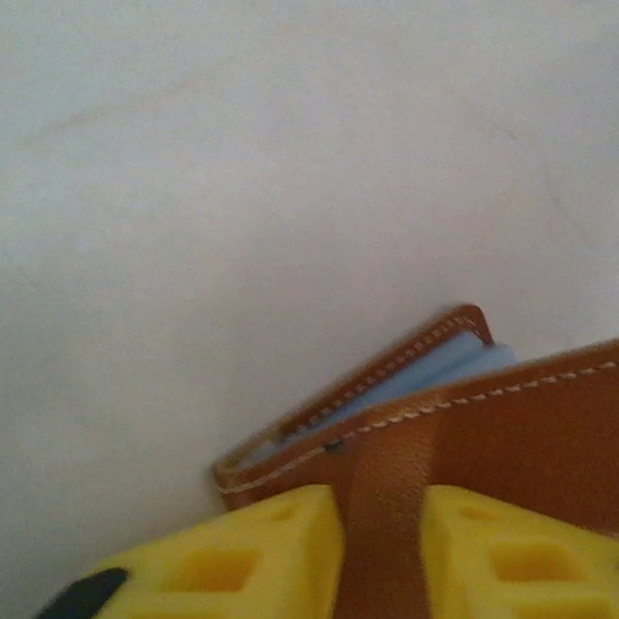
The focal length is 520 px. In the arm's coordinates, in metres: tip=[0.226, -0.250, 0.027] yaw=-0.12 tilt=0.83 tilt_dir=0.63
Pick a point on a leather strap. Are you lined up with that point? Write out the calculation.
Leather strap: at (385, 458)
Spot straight below the gripper: (374, 512)
Gap right in the picture ≈ 0.000 m
Gap up in the picture ≈ 0.010 m
Picture right, in the arm's axes = (cos(yaw), sin(yaw)) = (cos(-0.12), sin(-0.12)) = (0.993, -0.120)
Picture up, in the arm's axes = (-sin(yaw), cos(yaw)) = (0.120, 0.993)
Move = gap right × picture right + gap up × picture up = 0.000 × (0.993, -0.120) + 0.010 × (0.120, 0.993) = (0.001, 0.010) m
Target = tip + move = (0.226, -0.250) + (0.001, 0.010) = (0.227, -0.240) m
Distance to move = √(0.001² + 0.010²) = 0.010 m
Lined up (within 0.02 m)? 0.010 < 0.02, so yes
